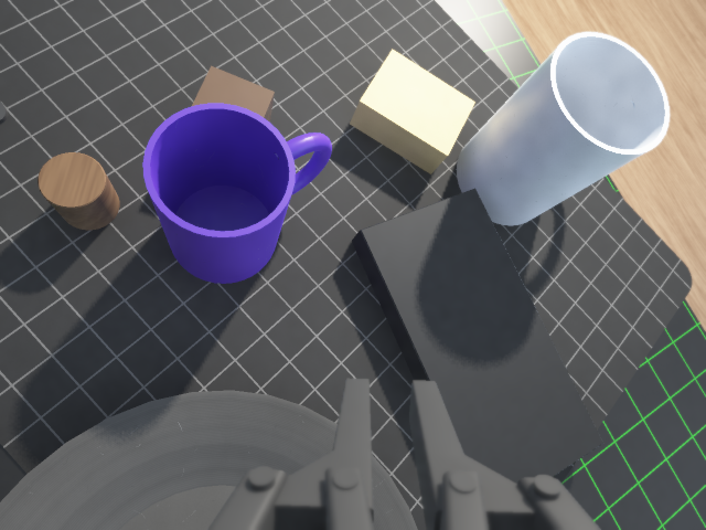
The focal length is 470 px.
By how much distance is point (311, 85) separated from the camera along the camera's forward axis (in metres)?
0.351

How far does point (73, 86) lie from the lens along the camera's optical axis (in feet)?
1.003

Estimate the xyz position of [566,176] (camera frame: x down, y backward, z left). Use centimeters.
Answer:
(-5.4, -28.3, -12.9)

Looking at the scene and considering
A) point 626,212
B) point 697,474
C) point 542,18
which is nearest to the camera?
point 697,474

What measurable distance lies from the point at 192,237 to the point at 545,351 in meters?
0.236

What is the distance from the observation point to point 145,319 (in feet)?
0.917

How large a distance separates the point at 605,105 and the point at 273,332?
0.265 metres

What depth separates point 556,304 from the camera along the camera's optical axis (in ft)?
1.162

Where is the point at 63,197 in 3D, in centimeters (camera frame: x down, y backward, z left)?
(-3.6, -25.1, 15.6)

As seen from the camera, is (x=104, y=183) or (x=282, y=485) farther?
(x=104, y=183)

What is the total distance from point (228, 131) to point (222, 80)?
62 millimetres

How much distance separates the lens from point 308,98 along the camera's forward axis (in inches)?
13.68

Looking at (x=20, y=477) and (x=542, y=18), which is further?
(x=542, y=18)

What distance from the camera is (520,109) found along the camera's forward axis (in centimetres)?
28.4

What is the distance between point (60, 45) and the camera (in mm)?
311

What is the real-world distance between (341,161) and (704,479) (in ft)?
1.172

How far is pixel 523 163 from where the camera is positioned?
294 mm
